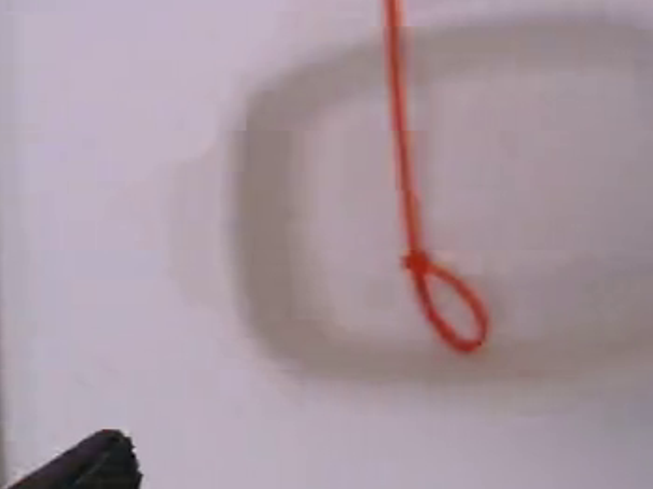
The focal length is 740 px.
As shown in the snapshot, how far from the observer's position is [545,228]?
0.922ft

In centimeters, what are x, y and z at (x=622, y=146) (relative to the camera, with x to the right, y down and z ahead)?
(11.3, -3.7, 26.7)

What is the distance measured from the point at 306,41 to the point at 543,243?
5.45 inches

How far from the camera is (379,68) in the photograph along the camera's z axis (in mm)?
306

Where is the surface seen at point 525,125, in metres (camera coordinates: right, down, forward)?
(0.080, -0.048, 0.285)

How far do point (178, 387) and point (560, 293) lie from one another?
0.179 m

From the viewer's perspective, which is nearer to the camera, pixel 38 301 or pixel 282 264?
pixel 282 264

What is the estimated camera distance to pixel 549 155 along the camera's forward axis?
0.920 ft

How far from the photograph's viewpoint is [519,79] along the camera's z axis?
28.5 centimetres

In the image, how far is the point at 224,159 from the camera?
0.963 ft

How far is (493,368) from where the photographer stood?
0.291 m

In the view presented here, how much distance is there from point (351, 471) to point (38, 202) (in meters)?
0.203

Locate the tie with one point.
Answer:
(402, 142)

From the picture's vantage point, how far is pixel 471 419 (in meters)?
0.296

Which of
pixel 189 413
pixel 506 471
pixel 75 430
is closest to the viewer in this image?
pixel 506 471

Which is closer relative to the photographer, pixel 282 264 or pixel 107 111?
pixel 282 264

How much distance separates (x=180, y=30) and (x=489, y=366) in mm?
211

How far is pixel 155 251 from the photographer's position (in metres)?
0.356
